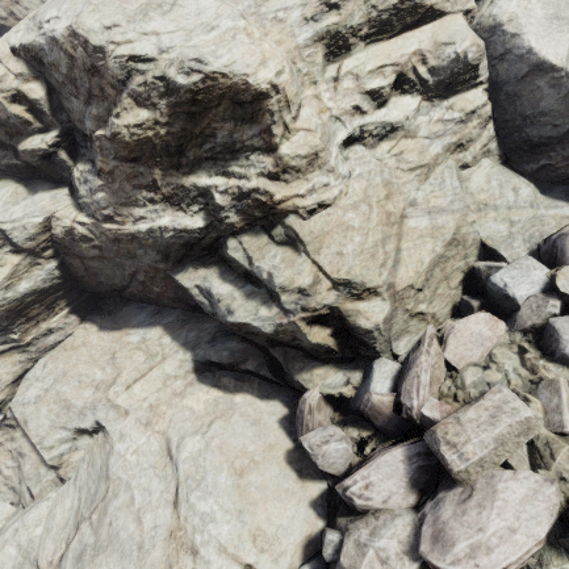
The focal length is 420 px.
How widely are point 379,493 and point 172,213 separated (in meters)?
4.29

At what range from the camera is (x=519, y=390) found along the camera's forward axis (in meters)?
4.56

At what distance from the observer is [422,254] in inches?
213

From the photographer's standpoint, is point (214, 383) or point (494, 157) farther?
point (214, 383)

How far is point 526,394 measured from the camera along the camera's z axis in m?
4.49

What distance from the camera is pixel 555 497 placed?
12.7 ft

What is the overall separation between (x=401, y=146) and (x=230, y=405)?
4.64m

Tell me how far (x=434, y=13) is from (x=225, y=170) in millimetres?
3703

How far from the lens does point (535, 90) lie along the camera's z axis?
5.75 meters

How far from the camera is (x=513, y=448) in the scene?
415 centimetres

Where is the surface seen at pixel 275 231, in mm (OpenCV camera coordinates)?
(-123, -684, 5473)

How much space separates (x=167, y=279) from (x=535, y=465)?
5.42 m

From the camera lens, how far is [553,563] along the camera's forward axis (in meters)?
3.69

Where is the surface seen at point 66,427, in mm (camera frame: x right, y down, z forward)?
(-3852, 2526, 7359)

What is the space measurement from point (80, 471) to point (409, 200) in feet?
22.9

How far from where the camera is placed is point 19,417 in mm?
7745

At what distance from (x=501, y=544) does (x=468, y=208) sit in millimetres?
3951

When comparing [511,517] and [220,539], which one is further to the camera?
[220,539]

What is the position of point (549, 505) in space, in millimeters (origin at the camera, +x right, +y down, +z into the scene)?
(2386, 1986, 3815)

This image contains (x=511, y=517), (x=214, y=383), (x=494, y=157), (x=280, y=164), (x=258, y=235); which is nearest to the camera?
(x=511, y=517)

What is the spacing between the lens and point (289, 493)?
18.2 feet

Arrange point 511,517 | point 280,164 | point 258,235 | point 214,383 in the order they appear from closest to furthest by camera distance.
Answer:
point 511,517 → point 280,164 → point 258,235 → point 214,383
